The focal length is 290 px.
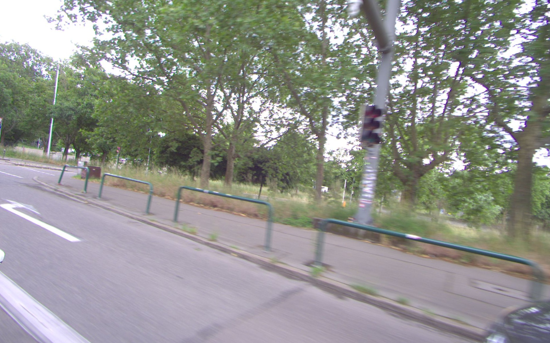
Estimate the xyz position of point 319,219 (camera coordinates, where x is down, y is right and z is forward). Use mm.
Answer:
(1401, 1350, 8773)

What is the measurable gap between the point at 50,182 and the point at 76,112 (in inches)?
978

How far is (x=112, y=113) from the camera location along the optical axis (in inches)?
832

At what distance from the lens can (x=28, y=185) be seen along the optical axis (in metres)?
11.8

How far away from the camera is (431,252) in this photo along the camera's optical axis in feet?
22.8

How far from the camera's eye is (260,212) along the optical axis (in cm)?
965

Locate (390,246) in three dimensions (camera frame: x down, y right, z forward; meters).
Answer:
(1.90, 3.05, 7.62)

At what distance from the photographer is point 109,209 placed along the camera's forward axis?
8.50m

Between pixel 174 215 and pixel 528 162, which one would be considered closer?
pixel 174 215

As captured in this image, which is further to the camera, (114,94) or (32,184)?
(114,94)

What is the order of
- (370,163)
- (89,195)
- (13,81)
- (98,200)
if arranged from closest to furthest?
(370,163), (98,200), (89,195), (13,81)

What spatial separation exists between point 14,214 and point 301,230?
679cm

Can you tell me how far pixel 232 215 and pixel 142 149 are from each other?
51.1 feet

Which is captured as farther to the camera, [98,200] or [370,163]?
[98,200]

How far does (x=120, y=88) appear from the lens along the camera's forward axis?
52.1 feet

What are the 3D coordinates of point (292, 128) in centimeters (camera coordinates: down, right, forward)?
(-266, 112, 1862)

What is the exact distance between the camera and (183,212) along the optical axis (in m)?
9.37

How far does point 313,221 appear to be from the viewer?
8.83 m

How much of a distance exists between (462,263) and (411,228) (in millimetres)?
1787

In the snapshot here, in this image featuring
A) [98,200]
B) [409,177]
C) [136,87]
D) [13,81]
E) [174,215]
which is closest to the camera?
[174,215]

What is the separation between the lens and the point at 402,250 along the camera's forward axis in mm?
7375

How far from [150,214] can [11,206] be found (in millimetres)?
3126

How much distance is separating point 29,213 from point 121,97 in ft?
46.8
